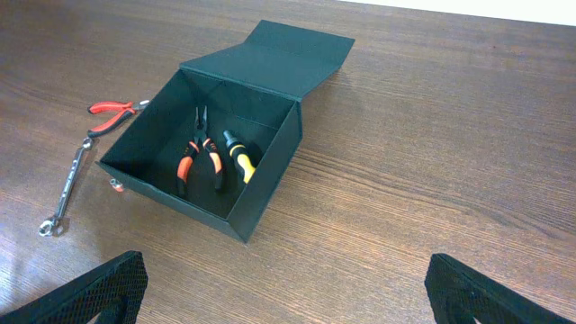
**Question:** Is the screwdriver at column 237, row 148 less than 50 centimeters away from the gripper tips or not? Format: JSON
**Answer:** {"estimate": true}

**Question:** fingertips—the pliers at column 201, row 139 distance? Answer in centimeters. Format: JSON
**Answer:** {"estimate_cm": 38.4}

